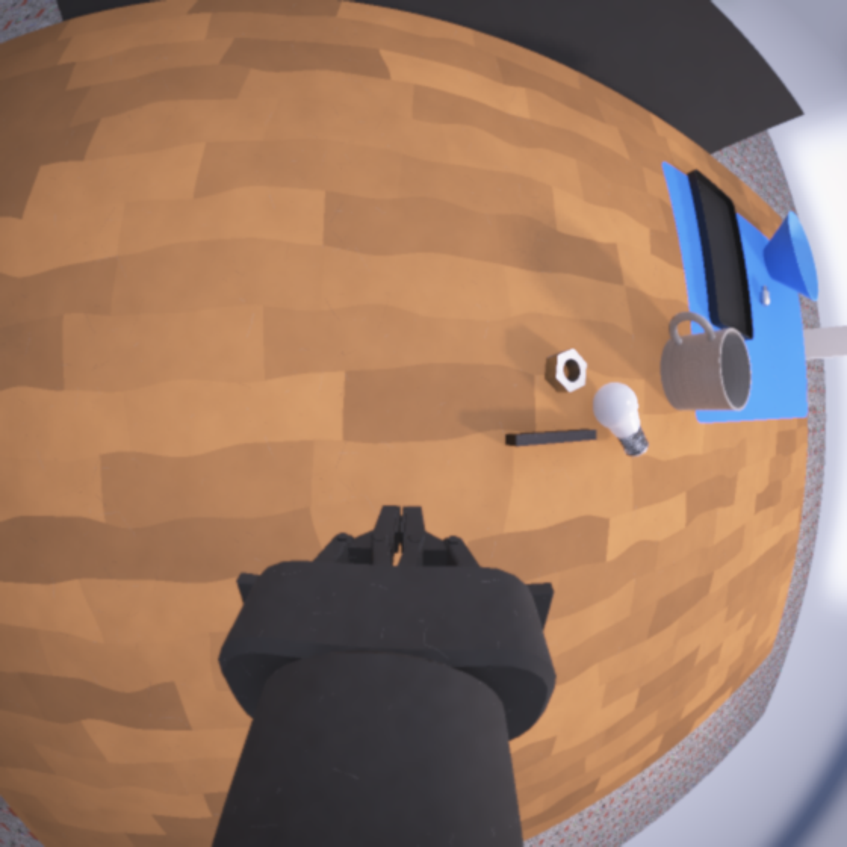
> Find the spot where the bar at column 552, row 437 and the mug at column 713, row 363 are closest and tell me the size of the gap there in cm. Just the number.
13.5
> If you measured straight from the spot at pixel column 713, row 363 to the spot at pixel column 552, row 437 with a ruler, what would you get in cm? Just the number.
19.6
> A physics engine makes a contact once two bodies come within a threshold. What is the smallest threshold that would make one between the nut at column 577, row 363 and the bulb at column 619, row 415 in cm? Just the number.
1.9
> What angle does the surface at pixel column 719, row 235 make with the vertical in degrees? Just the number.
89
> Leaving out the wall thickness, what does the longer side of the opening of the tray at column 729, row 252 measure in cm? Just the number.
24.6
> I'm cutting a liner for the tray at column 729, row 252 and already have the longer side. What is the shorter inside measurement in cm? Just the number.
12.6
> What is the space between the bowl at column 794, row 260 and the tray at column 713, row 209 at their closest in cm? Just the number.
11.5
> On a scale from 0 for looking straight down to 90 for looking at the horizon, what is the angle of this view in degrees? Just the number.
21
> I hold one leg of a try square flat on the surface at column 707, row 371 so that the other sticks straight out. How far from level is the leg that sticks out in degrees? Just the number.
0
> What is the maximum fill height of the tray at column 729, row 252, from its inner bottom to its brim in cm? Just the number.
1.4
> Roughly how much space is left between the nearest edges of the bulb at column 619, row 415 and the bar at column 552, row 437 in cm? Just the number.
0.9
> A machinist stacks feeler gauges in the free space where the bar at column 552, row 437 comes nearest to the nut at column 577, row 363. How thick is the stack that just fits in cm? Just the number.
3.3
